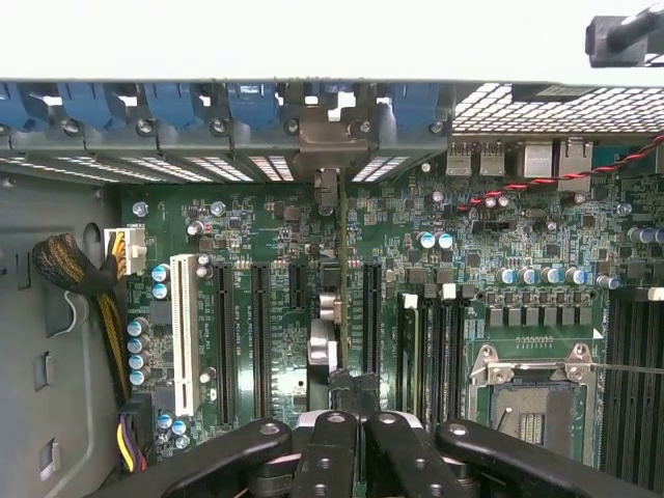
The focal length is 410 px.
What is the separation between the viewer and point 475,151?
21.3 centimetres

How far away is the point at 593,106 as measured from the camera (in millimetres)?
147

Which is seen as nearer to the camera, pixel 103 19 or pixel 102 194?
pixel 103 19

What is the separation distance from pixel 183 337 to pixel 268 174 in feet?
0.33

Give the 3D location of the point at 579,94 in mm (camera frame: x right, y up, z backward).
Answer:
(57, 37, -93)

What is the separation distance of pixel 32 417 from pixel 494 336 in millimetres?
226

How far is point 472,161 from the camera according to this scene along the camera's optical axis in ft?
0.71

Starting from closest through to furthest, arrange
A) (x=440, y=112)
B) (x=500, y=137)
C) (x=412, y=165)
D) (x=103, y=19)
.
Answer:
(x=103, y=19) → (x=440, y=112) → (x=412, y=165) → (x=500, y=137)

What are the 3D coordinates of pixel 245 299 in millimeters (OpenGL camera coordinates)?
(-47, -25, -226)

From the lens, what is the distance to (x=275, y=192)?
223 millimetres

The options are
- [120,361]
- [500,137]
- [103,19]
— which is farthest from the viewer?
[120,361]

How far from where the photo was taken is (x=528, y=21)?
0.07m

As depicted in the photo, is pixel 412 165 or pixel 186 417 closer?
pixel 412 165

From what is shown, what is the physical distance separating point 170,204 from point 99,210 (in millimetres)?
35

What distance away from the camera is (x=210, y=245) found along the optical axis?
22.2cm

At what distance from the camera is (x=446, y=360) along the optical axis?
232 millimetres

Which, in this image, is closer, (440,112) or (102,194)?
(440,112)

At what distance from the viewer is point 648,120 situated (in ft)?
0.56

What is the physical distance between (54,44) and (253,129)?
5.0 cm

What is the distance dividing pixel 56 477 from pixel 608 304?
296 millimetres

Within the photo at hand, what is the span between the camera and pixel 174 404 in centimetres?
22.4

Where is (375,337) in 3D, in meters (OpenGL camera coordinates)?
(0.025, -0.047, -0.228)

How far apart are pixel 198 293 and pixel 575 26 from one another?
201 millimetres
